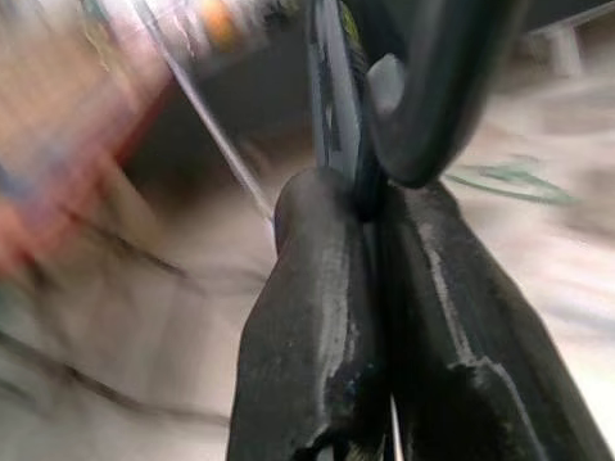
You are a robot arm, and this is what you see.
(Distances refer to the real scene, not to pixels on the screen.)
the point at (x=461, y=235)–the point at (x=456, y=150) distance:
1.1 centimetres.
sensor-to-point at (x=245, y=356) distance:
6.5 centimetres.
distance between the point at (x=437, y=222) and the point at (x=493, y=17):
2.7 centimetres.
depth to the point at (x=461, y=235):
6.9 centimetres.
range to the point at (x=456, y=150):
6.8 centimetres.
depth at the point at (x=424, y=139):
6.8 centimetres.
the point at (x=437, y=222) camera depth:
7.0 centimetres.
the point at (x=493, y=17) depth from viewpoint:
5.5 centimetres.
